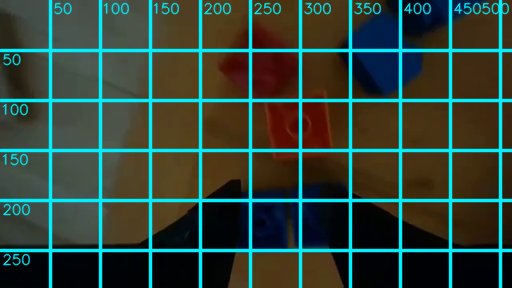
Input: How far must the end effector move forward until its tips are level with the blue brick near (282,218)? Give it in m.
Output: About 0.029 meters
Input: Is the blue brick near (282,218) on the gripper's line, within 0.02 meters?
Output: No
